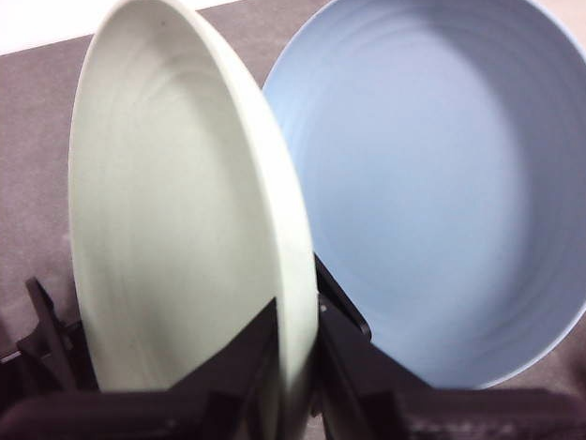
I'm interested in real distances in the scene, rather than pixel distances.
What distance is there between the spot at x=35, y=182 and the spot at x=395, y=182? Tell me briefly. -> Just about 28.3cm.
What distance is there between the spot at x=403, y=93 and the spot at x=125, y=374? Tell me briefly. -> Just about 20.5cm.
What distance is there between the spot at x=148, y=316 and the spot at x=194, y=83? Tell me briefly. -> Just about 12.5cm.
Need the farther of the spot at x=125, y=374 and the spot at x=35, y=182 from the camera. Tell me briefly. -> My answer is the spot at x=35, y=182.
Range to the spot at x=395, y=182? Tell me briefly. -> The spot at x=395, y=182 sits about 22.0cm away.
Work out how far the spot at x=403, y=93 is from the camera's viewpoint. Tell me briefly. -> It's about 21.1cm away.
